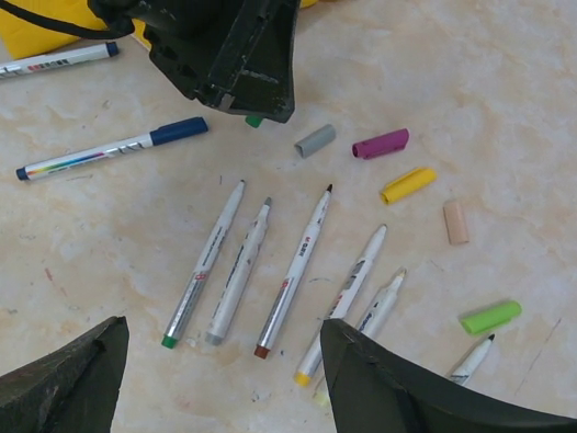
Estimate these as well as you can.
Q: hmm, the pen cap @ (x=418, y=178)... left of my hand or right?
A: right
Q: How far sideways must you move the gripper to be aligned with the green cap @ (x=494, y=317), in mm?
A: 185 millimetres right
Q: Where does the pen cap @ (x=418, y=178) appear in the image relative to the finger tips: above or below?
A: above
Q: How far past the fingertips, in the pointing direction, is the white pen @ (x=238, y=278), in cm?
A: 10.4 centimetres
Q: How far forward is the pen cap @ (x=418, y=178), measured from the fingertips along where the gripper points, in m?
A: 0.170 metres
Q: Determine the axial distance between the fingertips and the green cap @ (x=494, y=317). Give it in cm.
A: 8.4 centimetres
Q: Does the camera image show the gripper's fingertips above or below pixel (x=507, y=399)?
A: above
